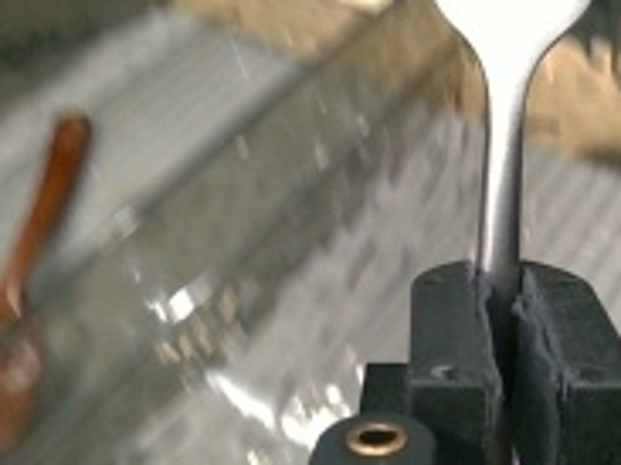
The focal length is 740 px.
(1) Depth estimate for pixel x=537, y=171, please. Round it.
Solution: The camera is 11 inches from pixel x=537, y=171.
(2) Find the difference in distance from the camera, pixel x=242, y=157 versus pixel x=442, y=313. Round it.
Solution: Pixel x=242, y=157 is 6 inches farther back.
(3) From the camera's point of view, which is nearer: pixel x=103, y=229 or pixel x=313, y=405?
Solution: Pixel x=313, y=405 is closer to the camera.
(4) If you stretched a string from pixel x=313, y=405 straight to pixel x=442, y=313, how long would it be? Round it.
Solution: Estimated: 6 inches.
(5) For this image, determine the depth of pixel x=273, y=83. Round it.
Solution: 14 inches or so.
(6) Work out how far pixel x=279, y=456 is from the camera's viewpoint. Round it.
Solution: The depth is 9 inches.
